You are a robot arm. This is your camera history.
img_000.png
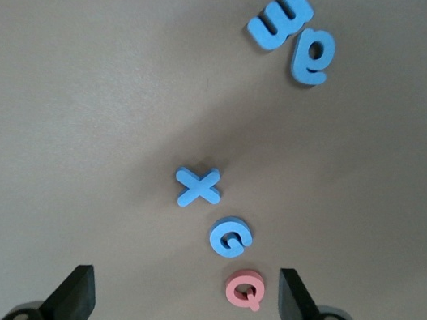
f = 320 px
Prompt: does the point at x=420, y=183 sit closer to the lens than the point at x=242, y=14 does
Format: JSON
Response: {"estimate": false}

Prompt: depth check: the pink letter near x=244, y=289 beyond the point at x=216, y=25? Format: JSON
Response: {"estimate": true}

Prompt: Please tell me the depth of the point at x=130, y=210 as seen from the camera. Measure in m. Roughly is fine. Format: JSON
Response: {"estimate_m": 0.24}

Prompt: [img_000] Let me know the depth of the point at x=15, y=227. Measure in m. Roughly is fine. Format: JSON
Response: {"estimate_m": 0.25}

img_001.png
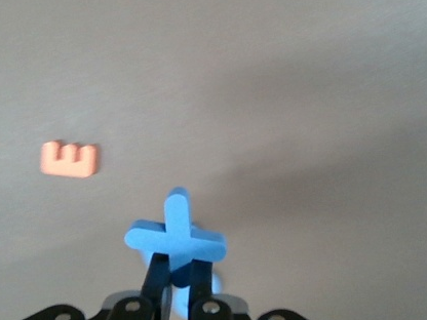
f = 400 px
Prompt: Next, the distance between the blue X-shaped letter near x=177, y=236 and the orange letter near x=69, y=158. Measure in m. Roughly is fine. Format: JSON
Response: {"estimate_m": 0.13}

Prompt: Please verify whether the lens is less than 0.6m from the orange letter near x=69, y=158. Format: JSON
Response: {"estimate": true}

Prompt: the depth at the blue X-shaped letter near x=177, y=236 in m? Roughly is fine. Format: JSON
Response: {"estimate_m": 0.15}

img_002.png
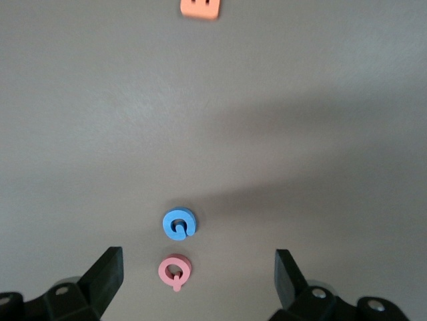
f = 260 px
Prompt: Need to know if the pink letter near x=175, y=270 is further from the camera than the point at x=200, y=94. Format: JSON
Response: {"estimate": true}

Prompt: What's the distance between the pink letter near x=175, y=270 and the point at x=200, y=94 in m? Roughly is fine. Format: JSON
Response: {"estimate_m": 0.18}

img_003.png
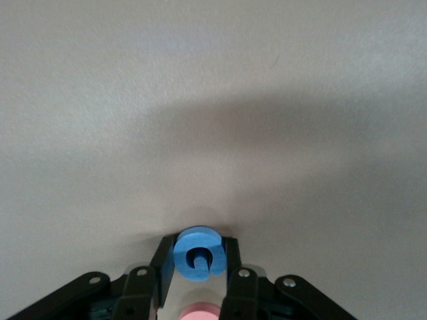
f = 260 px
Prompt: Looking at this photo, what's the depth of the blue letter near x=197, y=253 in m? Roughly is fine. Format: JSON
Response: {"estimate_m": 0.15}

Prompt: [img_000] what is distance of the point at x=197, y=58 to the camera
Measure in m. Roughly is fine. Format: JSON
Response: {"estimate_m": 0.21}

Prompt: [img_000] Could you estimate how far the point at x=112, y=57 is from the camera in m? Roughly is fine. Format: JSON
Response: {"estimate_m": 0.21}

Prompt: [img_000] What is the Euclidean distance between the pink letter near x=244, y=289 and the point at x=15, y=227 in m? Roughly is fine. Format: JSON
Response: {"estimate_m": 0.20}

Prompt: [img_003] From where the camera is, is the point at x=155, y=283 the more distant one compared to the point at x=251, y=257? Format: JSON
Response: {"estimate": false}

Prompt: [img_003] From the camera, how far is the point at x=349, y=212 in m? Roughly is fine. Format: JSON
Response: {"estimate_m": 0.15}

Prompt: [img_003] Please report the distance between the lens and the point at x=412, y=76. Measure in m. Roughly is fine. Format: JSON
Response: {"estimate_m": 0.14}

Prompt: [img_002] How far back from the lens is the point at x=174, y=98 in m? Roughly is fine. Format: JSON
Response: {"estimate_m": 0.24}

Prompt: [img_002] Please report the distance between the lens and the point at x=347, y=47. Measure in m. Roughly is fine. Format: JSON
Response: {"estimate_m": 0.22}

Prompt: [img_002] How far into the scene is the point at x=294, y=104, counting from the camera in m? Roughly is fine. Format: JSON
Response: {"estimate_m": 0.23}

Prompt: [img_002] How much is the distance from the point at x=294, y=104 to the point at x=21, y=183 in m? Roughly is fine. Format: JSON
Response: {"estimate_m": 0.28}

